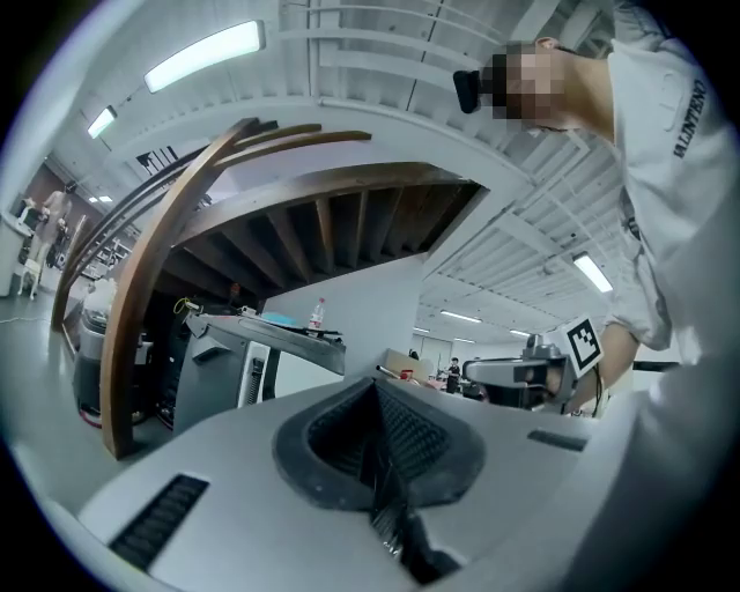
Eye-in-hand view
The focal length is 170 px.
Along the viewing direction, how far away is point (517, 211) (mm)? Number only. 1369
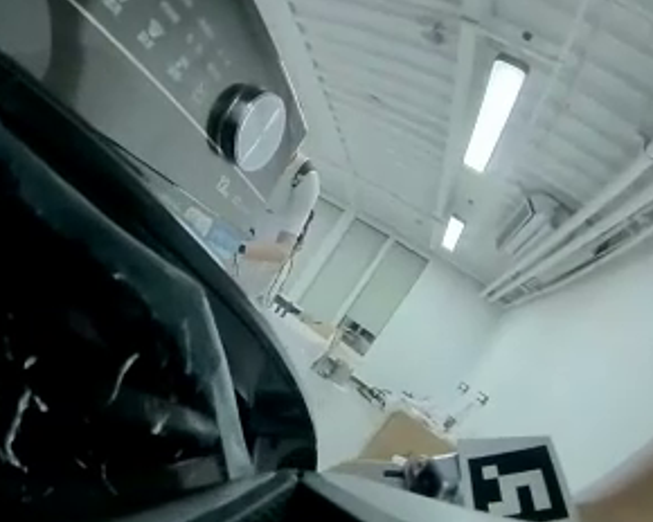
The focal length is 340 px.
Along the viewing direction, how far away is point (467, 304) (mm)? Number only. 4995
